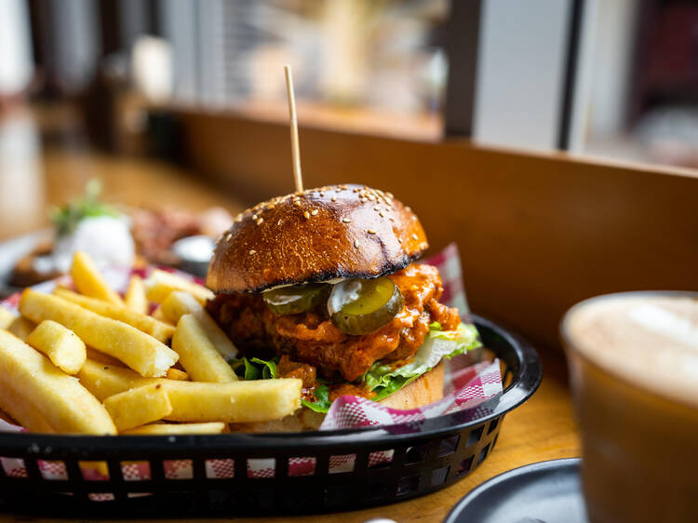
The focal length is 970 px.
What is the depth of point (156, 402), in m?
0.40
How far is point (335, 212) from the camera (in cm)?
46.1
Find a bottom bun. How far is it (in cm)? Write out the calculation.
Position in the image: (394, 401)
Edge pixels: (232, 431), (442, 384)
Apparent size = sqrt((442 - 232)^2 + (431 - 384)^2) = 215 px
Actual size ≈ 10.2 cm
Depth = focal length * actual size / apparent size = 970 * 10.2 / 215 = 46.0 cm
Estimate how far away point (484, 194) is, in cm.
64.6
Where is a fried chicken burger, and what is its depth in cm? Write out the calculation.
Position in the image: (335, 300)
Edge pixels: (223, 234), (443, 370)
Apparent size = sqrt((443 - 223)^2 + (370 - 234)^2) = 259 px
Actual size ≈ 12.3 cm
Depth = focal length * actual size / apparent size = 970 * 12.3 / 259 = 46.1 cm
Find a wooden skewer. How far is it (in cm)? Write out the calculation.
Position in the image: (293, 129)
Edge pixels: (288, 65), (300, 191)
Apparent size = sqrt((300 - 288)^2 + (191 - 65)^2) = 127 px
Actual size ≈ 6.5 cm
Depth = focal length * actual size / apparent size = 970 * 6.5 / 127 = 49.6 cm
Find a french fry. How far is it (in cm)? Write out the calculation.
Position in the image: (203, 395)
Edge pixels: (80, 381), (300, 405)
Apparent size = sqrt((300 - 80)^2 + (405 - 381)^2) = 221 px
Actual size ≈ 9.4 cm
Depth = focal length * actual size / apparent size = 970 * 9.4 / 221 = 41.3 cm
